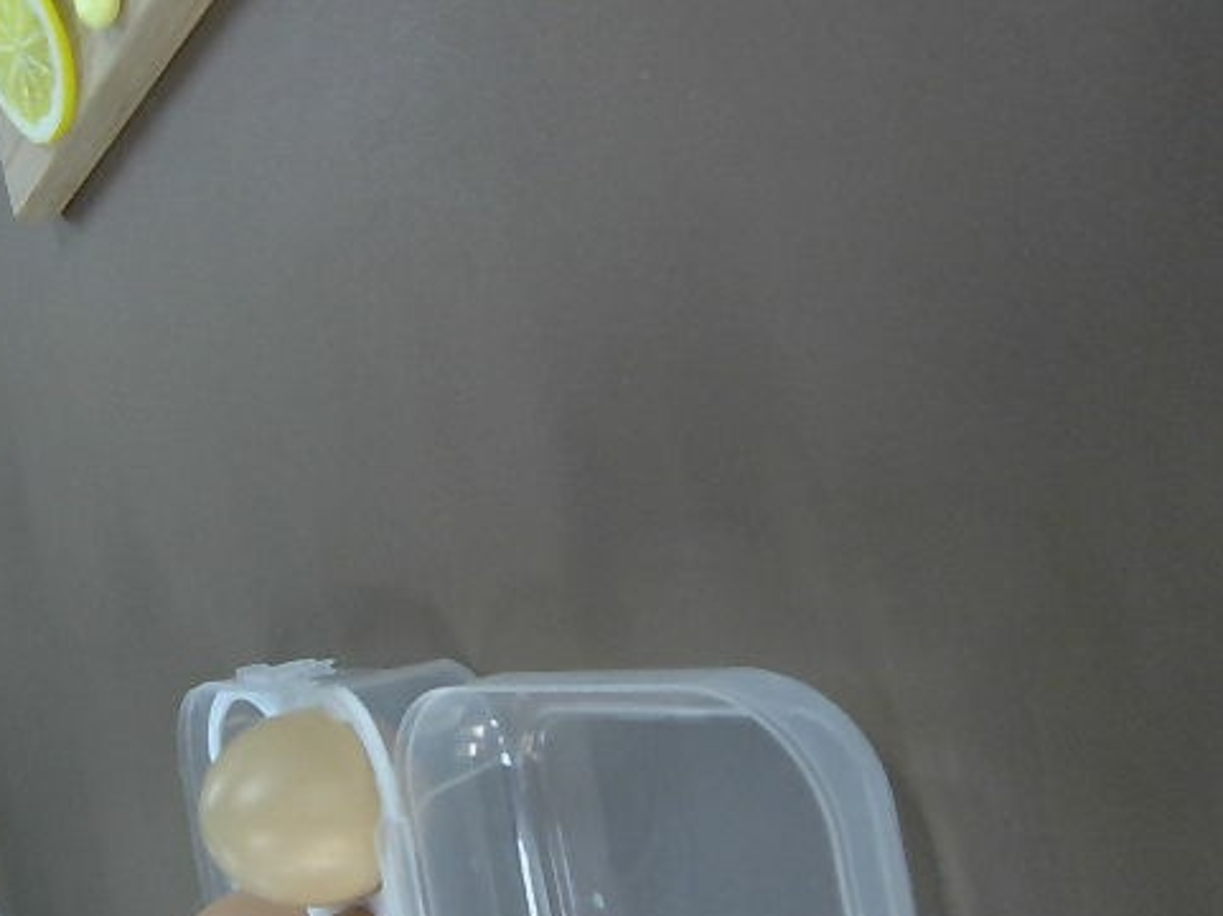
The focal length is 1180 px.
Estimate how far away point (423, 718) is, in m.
0.23
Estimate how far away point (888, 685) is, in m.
0.18
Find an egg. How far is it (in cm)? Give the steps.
Position in the image: (288, 792)
Edges: (289, 716), (289, 902)
Span in the image = 902 - 716 = 186 px
True span: about 3.9 cm
Distance = focal length * true span / span in the image = 1180 * 3.9 / 186 = 24.7 cm
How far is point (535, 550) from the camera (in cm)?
24.9
